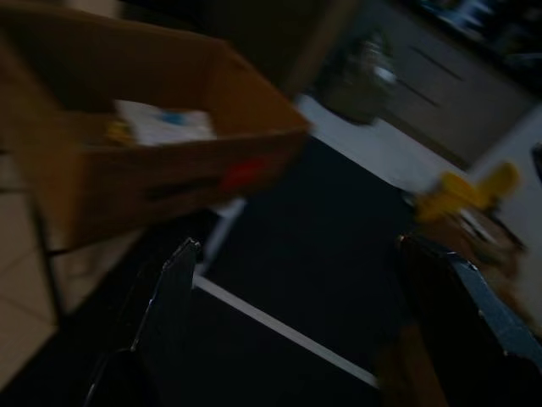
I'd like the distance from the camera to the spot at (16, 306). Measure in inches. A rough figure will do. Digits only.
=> 27
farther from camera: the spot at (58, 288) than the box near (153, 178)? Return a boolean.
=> True
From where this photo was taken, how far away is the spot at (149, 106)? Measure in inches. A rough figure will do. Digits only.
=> 25
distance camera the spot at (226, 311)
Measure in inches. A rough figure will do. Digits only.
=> 35
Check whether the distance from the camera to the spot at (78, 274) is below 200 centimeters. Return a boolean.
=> True
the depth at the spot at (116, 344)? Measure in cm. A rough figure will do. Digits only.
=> 7
